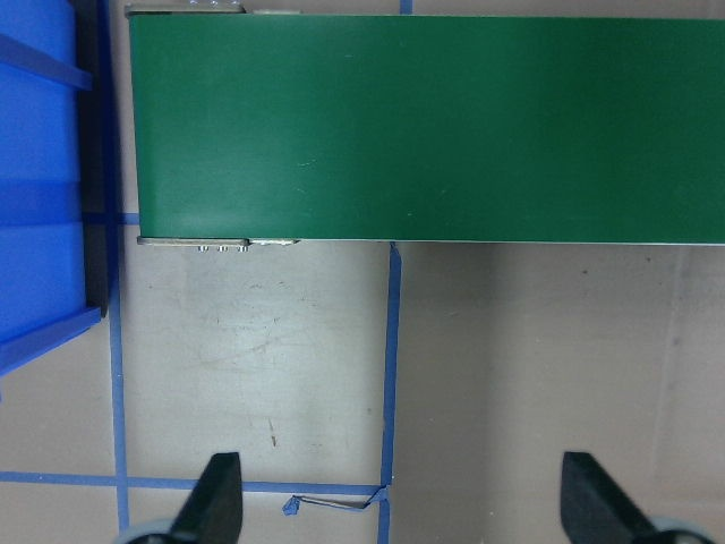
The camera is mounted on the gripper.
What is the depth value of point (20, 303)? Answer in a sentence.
Point (20, 303) lies at roughly 0.357 m from the camera.

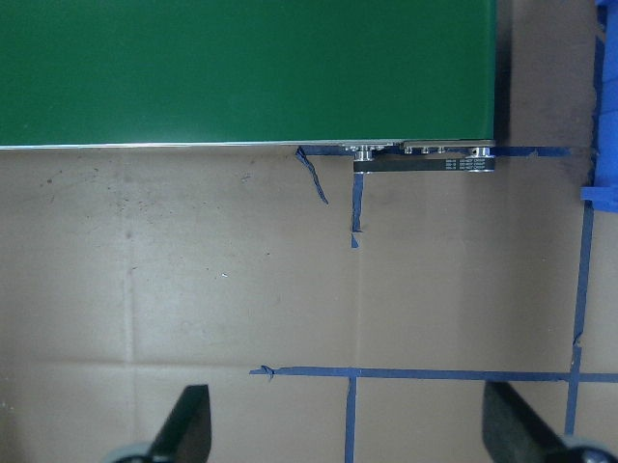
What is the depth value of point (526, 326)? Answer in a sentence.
Point (526, 326) lies at roughly 0.479 m from the camera.

